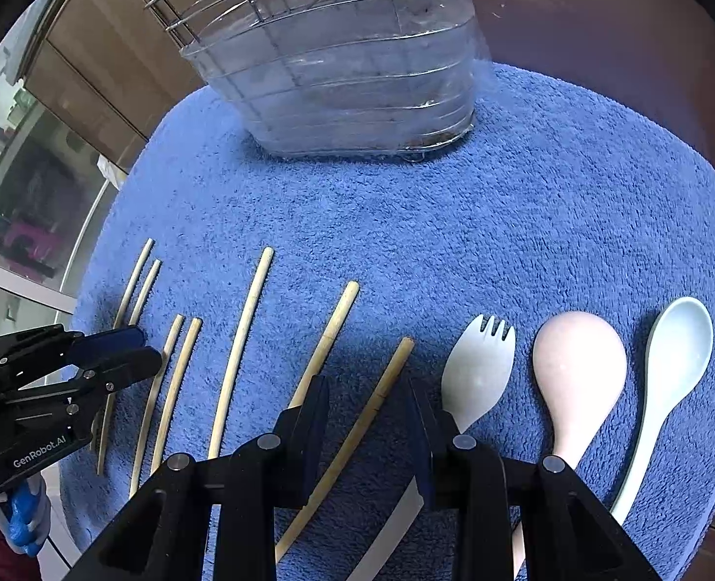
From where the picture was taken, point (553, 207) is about twelve centimetres away.
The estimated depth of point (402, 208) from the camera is fourteen centimetres.
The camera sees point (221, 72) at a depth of ten centimetres.
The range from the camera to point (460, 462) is seven centimetres.
